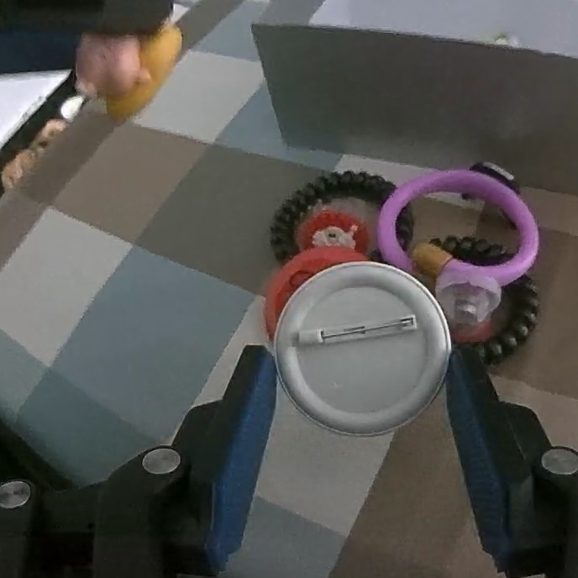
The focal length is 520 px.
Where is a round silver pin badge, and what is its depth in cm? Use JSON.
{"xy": [363, 345], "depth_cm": 11.8}
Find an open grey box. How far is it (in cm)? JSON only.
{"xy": [506, 123], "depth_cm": 17.8}
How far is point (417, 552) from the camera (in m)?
0.122
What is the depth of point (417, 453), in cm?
14.1
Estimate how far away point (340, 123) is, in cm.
20.6
